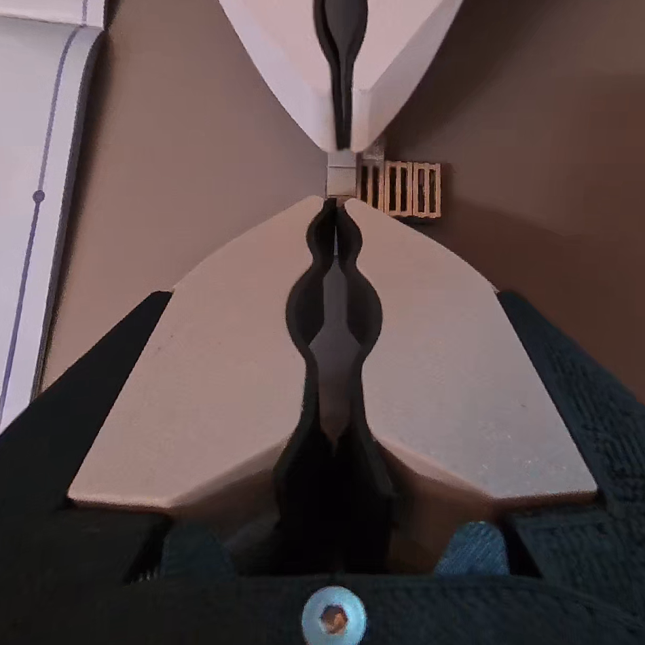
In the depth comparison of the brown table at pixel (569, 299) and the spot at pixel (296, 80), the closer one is the spot at pixel (296, 80).
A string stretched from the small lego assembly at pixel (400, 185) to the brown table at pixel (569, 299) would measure 6.0 cm.
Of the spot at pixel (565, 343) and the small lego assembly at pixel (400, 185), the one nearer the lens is the spot at pixel (565, 343).
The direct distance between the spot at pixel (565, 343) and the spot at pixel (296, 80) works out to 7.7 cm.
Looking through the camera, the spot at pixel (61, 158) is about 15.1 cm away.
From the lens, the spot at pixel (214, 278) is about 9.9 cm away.
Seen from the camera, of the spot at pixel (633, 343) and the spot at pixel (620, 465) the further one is the spot at pixel (633, 343).
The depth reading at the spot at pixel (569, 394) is 7.7 cm.
